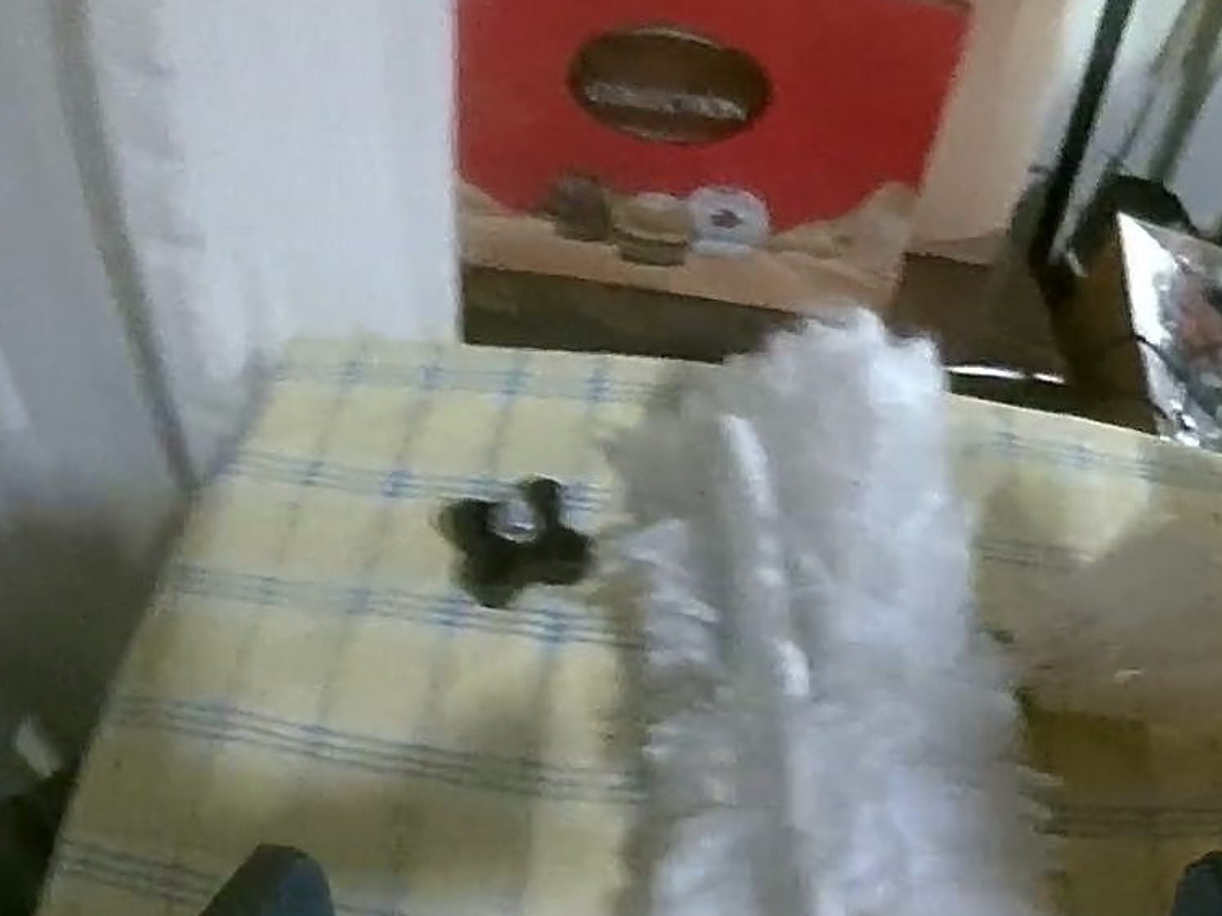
Query: If this image were displayed normally, would the fluffy white duster show up on the left or right half?
Result: right
Query: If you cut the photo in half but wanted to keep the fluffy white duster, which half would you keep, right or left?
Result: right
